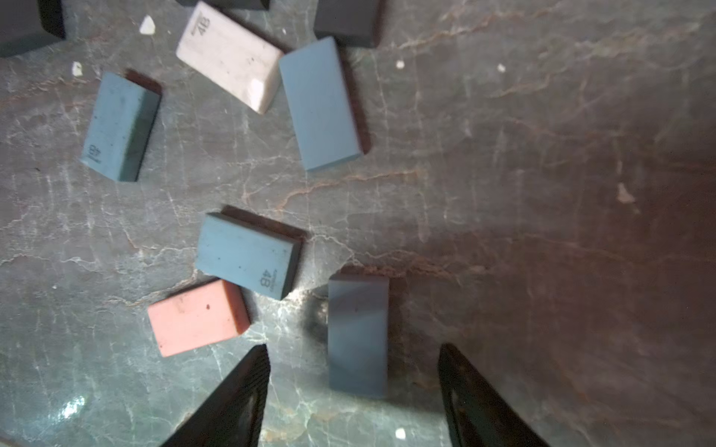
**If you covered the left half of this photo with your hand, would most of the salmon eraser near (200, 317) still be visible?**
no

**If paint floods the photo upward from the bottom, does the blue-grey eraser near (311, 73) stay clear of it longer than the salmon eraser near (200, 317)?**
yes

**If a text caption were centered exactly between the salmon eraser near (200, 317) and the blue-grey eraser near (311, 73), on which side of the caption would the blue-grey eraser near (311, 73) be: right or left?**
right

